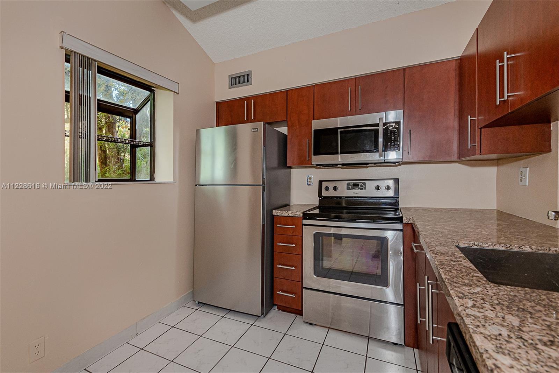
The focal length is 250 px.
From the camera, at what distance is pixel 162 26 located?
7.47 feet

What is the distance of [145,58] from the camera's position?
2.13 metres

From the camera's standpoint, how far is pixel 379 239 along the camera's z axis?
6.11 feet

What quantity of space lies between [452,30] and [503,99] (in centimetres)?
122

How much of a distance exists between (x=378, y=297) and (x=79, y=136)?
2.38m

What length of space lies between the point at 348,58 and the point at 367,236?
162 cm

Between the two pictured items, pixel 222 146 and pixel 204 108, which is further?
pixel 204 108

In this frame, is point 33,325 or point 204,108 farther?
point 204,108

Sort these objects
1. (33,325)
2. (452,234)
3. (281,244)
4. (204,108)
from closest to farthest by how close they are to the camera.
(452,234)
(33,325)
(281,244)
(204,108)

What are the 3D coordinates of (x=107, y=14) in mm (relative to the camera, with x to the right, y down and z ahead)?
(-1249, -1246, 1823)

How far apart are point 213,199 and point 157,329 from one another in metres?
1.18

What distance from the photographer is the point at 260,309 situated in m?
2.21

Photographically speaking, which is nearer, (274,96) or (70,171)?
(70,171)

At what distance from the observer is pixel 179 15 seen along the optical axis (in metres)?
2.41

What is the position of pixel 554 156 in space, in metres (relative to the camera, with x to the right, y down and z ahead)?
(1.49, -0.16, 1.36)

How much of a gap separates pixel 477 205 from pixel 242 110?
2447 millimetres

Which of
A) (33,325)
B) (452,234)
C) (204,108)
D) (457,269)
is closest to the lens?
(457,269)

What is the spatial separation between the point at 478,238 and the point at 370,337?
1.21m

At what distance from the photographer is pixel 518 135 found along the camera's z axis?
4.94ft

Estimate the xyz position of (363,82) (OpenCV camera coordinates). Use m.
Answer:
(0.75, -0.93, 2.25)

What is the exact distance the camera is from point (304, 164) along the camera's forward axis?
2.49m

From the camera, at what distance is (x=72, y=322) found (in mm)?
1624

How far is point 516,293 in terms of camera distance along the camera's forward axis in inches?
24.9
